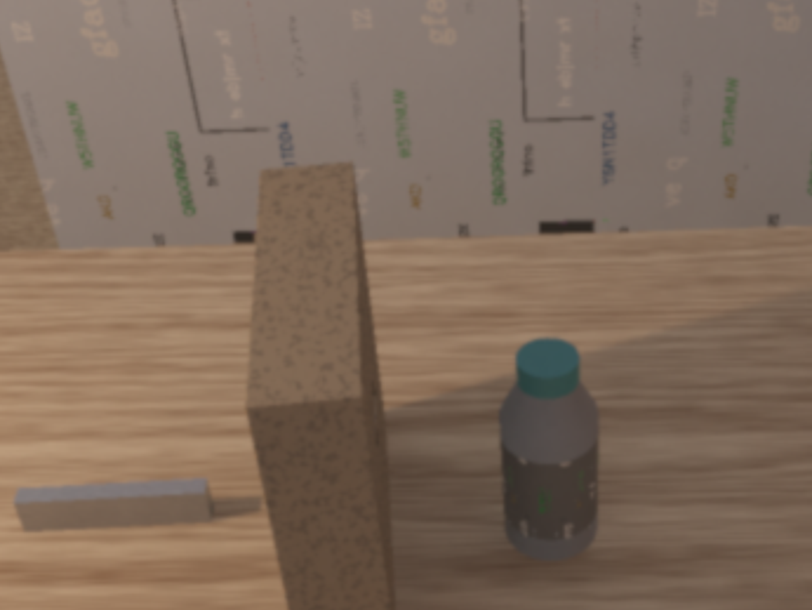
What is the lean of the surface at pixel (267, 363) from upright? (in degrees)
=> 90
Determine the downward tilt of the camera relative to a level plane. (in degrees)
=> 36
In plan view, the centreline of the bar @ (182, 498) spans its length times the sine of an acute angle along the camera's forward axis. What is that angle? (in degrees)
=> 1
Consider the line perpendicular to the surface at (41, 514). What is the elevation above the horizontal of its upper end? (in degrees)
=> 1
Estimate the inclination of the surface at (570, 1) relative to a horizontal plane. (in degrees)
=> 90
